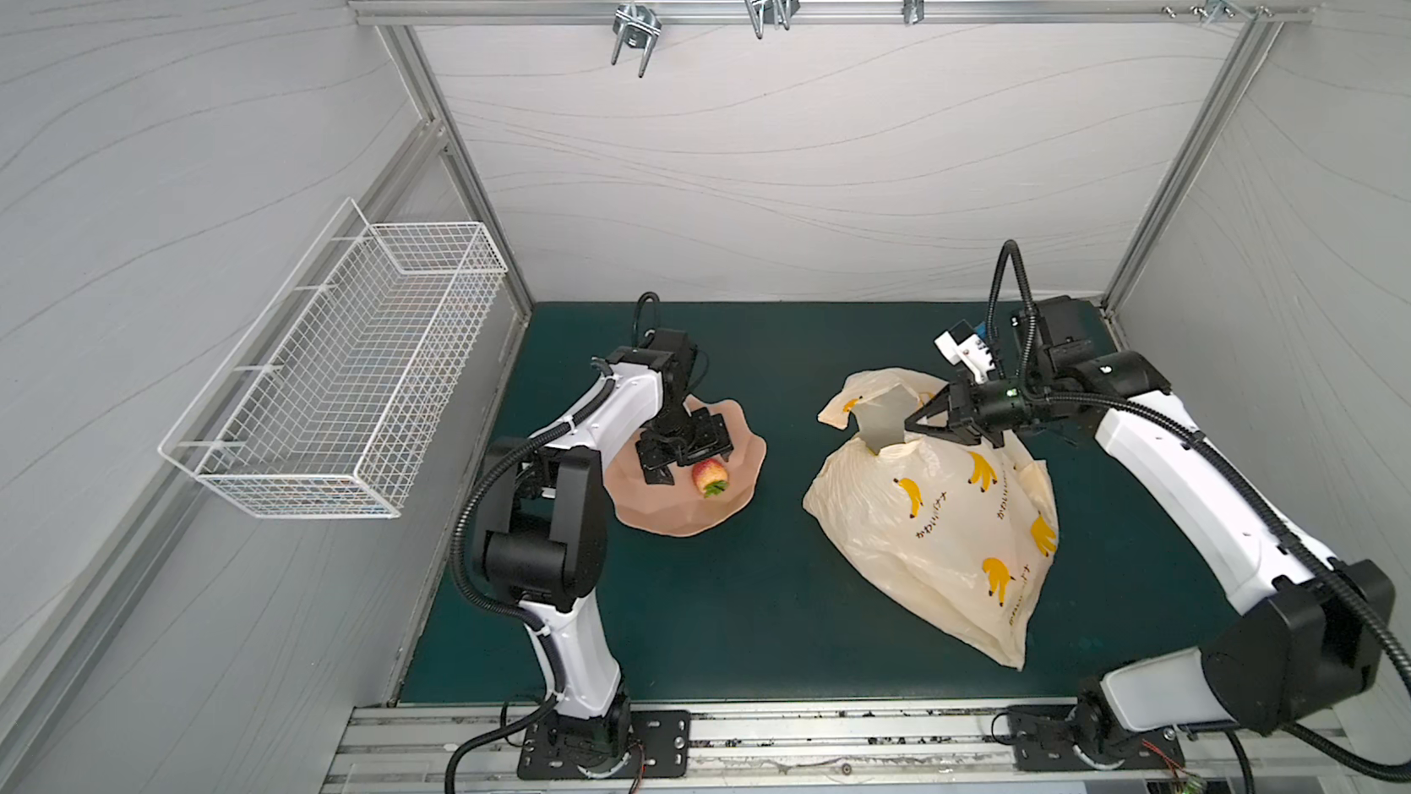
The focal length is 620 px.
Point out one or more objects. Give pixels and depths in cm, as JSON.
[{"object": "cream plastic banana bag", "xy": [964, 537], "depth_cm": 78.7}]
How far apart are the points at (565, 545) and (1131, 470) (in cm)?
48.6
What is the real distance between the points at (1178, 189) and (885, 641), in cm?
88.6
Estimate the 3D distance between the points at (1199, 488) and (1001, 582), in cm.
34.1
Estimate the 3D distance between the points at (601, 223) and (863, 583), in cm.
77.2
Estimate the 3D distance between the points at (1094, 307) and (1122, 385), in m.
0.79
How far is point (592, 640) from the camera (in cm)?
59.8
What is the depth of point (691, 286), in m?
1.24
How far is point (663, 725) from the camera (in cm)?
76.2
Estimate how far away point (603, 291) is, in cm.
124.5
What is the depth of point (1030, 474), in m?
0.93
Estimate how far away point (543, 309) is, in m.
1.25
